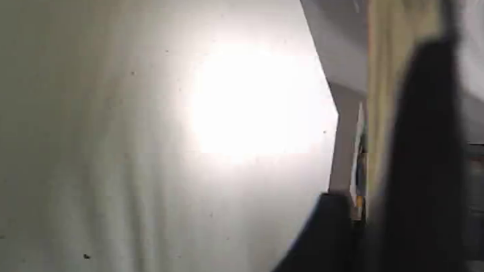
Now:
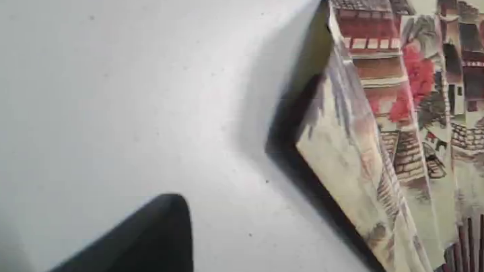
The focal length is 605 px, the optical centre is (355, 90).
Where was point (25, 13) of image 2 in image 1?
out of view
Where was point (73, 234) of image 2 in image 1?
out of view
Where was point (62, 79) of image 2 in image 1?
out of view
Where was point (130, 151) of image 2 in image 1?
out of view
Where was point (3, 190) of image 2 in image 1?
out of view
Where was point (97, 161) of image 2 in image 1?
out of view
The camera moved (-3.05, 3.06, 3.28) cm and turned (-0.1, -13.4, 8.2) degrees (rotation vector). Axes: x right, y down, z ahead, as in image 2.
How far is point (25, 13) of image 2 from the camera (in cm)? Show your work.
In image 1: out of view, so can't triangulate
Depth by eye ≈ 12.2 cm
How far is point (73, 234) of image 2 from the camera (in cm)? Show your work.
In image 1: out of view, so can't triangulate
Depth by eye ≈ 12.9 cm
